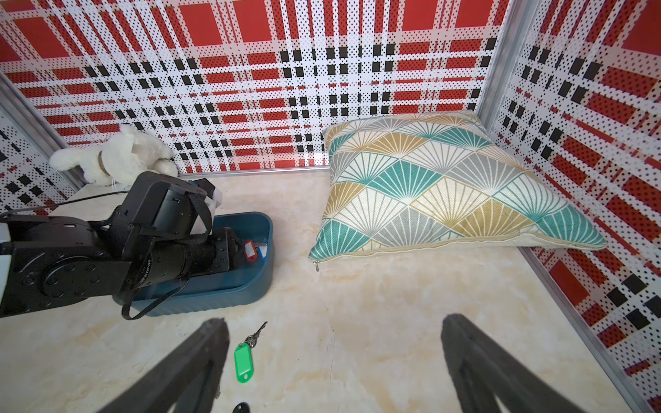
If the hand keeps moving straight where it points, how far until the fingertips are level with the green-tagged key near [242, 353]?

About 149 millimetres.

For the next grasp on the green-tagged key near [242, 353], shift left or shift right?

Left.

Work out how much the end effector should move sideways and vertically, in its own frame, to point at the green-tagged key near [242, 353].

136 millimetres left and 250 millimetres down.

